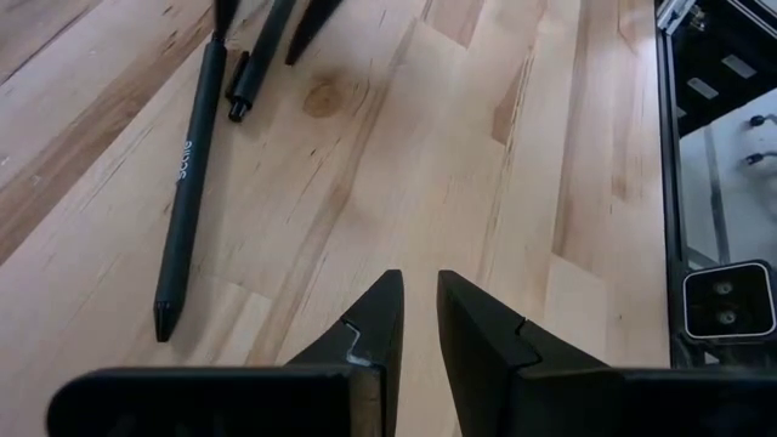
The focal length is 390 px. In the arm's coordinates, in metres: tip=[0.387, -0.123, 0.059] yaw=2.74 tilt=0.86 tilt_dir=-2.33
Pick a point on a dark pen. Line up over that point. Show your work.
Dark pen: at (179, 244)
Where the gripper would land: (351, 332)
Gap right in the picture ≈ -0.074 m
Gap up in the picture ≈ 0.027 m
Picture right, in the arm's axes = (cos(yaw), sin(yaw)) = (cos(2.74), sin(2.74)) = (-0.920, 0.391)
Picture up, in the arm's axes = (-sin(yaw), cos(yaw)) = (-0.391, -0.920)
Move = gap right * picture right + gap up * picture up = -0.074 * (-0.920, 0.391) + 0.027 * (-0.391, -0.920) = (0.058, -0.054) m
Target = tip + move = (0.387, -0.123) + (0.058, -0.054) = (0.445, -0.177) m
Length of the move = sqrt(0.058^2 + (-0.054)^2) = 0.079 m
Lined up before the move (within 0.02 m)? 0.079 >= 0.02, so no
